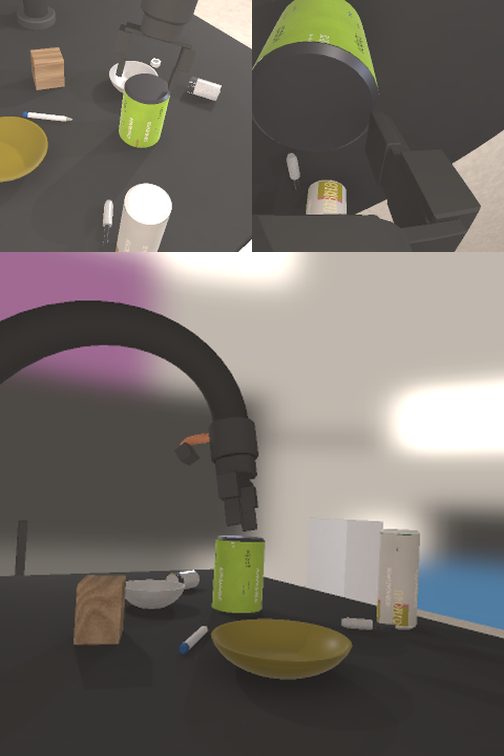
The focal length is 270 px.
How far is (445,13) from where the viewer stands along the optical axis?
225 mm

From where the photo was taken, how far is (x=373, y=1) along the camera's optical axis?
0.210 m

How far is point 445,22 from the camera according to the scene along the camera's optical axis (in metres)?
0.231

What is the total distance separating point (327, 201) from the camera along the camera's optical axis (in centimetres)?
32.7

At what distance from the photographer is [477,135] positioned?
333 mm

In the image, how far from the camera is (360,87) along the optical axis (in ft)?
0.441

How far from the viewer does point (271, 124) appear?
0.143 metres

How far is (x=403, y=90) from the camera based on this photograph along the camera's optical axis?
10.80 inches

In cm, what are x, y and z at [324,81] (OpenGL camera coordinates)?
(-2.6, 2.2, -12.9)

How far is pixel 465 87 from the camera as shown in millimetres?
282
